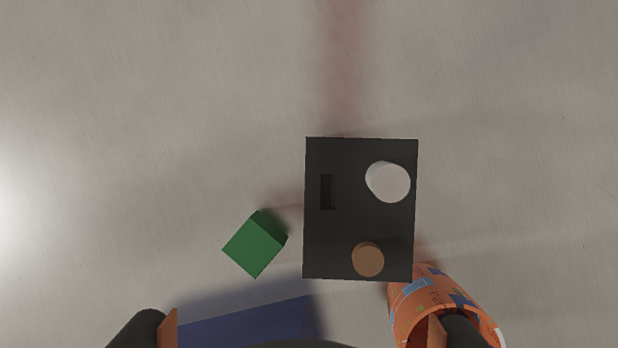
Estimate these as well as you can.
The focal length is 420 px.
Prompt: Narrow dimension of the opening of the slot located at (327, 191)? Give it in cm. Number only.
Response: 0.7

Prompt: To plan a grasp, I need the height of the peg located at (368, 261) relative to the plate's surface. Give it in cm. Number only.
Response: 0.9

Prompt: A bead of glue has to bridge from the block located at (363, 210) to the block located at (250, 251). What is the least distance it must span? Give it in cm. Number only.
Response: 1.3

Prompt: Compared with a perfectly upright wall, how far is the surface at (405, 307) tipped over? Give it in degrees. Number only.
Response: 1

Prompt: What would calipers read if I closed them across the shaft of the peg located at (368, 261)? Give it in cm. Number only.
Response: 1.4

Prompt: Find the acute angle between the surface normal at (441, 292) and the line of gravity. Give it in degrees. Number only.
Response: 90

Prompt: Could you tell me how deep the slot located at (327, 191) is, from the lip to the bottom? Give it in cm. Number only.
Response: 0.4

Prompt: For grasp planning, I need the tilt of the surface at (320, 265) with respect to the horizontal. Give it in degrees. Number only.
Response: 0

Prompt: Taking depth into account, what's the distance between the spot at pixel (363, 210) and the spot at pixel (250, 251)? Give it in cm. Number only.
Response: 8.0

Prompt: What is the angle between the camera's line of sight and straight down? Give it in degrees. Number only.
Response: 5

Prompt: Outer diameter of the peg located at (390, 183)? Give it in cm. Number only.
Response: 1.6

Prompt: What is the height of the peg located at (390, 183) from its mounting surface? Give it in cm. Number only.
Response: 3.0

